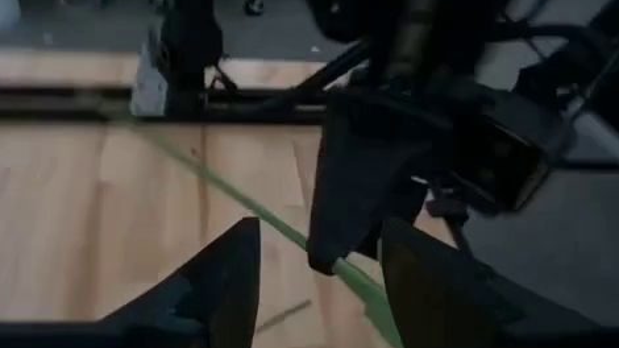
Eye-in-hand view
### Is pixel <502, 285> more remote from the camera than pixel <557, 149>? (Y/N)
N

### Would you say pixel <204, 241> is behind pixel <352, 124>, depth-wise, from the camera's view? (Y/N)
Y

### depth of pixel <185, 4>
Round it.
about 0.51m

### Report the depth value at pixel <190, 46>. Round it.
about 0.54m

